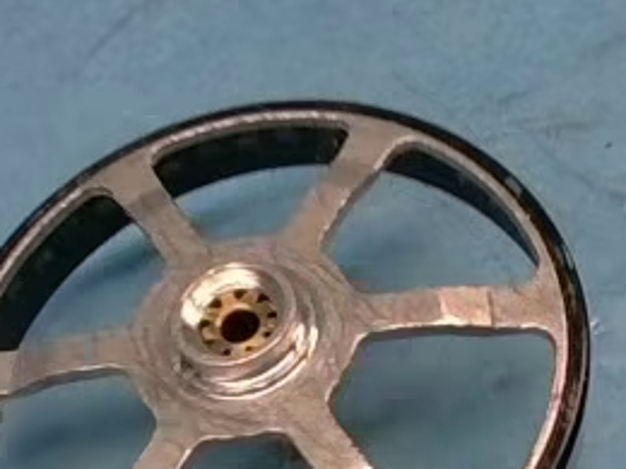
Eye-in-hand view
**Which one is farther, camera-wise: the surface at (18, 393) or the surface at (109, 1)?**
surface at (109, 1)

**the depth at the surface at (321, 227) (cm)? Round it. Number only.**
13

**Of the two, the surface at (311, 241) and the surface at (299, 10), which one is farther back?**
surface at (299, 10)

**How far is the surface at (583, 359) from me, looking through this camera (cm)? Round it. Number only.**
12

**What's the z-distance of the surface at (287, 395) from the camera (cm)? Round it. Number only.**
12

